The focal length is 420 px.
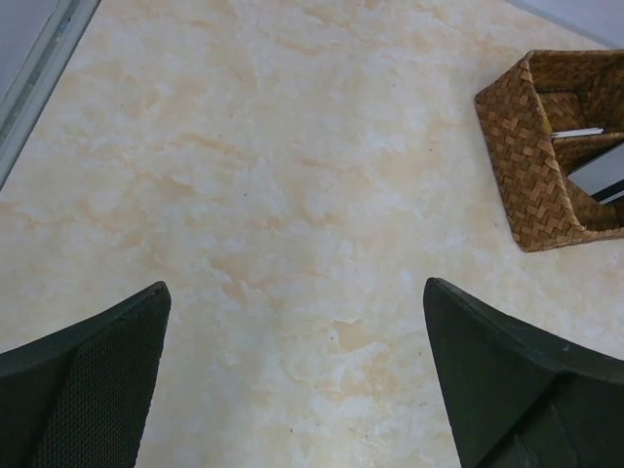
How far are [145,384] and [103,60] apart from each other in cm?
37.3

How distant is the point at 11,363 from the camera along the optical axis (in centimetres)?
7.6

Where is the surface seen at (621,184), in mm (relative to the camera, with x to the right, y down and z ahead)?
(338, -54, 466)

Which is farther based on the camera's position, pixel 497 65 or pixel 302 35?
pixel 497 65

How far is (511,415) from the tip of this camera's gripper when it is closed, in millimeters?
78

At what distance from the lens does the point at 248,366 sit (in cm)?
35.6

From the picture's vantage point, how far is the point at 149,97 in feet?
1.293

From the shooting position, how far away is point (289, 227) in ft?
1.300

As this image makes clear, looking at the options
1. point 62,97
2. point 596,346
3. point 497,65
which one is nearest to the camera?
point 62,97

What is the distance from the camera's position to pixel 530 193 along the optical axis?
1.383 ft

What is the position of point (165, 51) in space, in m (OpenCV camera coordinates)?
(-0.145, -0.181, 0.410)

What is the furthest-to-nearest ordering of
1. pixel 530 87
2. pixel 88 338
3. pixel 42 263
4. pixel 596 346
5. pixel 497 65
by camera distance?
1. pixel 497 65
2. pixel 596 346
3. pixel 530 87
4. pixel 42 263
5. pixel 88 338

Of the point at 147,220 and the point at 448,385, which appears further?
the point at 147,220

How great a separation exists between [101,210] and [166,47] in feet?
0.580

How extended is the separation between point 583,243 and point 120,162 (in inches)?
19.40

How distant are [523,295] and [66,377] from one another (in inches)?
17.67

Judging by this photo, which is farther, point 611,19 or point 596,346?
point 611,19

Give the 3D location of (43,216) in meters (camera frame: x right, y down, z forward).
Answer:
(-0.226, -0.014, 0.345)

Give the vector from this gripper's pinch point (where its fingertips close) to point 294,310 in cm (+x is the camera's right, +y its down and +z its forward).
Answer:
(-1.1, 4.9, 22.9)

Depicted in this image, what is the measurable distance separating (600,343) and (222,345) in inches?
15.40

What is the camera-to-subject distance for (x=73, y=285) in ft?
1.109

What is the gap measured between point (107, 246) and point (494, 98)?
1.357 ft

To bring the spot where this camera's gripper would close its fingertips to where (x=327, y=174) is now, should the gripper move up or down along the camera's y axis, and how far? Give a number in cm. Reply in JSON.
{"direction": "up", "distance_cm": 7.9}

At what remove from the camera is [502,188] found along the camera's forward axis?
18.02 inches

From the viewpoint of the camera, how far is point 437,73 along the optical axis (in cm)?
48.6

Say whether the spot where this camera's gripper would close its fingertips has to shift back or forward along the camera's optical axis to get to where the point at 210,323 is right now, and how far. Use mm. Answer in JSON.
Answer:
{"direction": "forward", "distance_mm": 208}

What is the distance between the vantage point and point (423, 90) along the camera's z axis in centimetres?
47.5
